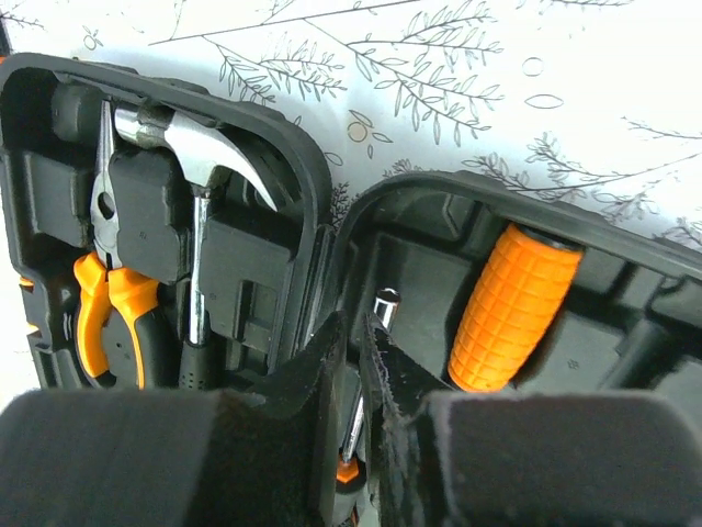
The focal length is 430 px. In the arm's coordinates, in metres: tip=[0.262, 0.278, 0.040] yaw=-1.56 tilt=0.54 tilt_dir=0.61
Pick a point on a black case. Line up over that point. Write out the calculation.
Black case: at (418, 236)
Going straight down, the gripper lands at: (365, 303)
Offset right in the picture ≈ 0.016 m
Offset up in the picture ≈ 0.024 m
Picture right, in the arm's axes = (cos(yaw), sin(yaw)) = (cos(-1.56), sin(-1.56)) = (0.011, -1.000)
Picture up, in the arm's axes = (-sin(yaw), cos(yaw)) = (1.000, 0.011)
Move = offset right * picture right + offset up * picture up = 0.016 * (0.011, -1.000) + 0.024 * (1.000, 0.011) = (0.024, -0.016) m
Goal = tip + move = (0.262, 0.278) + (0.024, -0.016) = (0.286, 0.262) m
Length of the move = sqrt(0.024^2 + (-0.016)^2) = 0.029 m
Lined up already (within 0.02 m)? 0.029 >= 0.02, so no
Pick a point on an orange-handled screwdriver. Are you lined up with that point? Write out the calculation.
Orange-handled screwdriver: at (528, 275)
Going straight down, the gripper lands at: (365, 303)
Offset right in the picture ≈ 0.054 m
Offset up in the picture ≈ 0.022 m
Picture right, in the arm's axes = (cos(yaw), sin(yaw)) = (cos(-1.56), sin(-1.56)) = (0.011, -1.000)
Picture up, in the arm's axes = (-sin(yaw), cos(yaw)) = (1.000, 0.011)
Move = offset right * picture right + offset up * picture up = 0.054 * (0.011, -1.000) + 0.022 * (1.000, 0.011) = (0.023, -0.054) m
Goal = tip + move = (0.262, 0.278) + (0.023, -0.054) = (0.285, 0.224) m
Length of the move = sqrt(0.023^2 + (-0.054)^2) = 0.059 m
Lined up (within 0.02 m)? 0.059 >= 0.02, so no
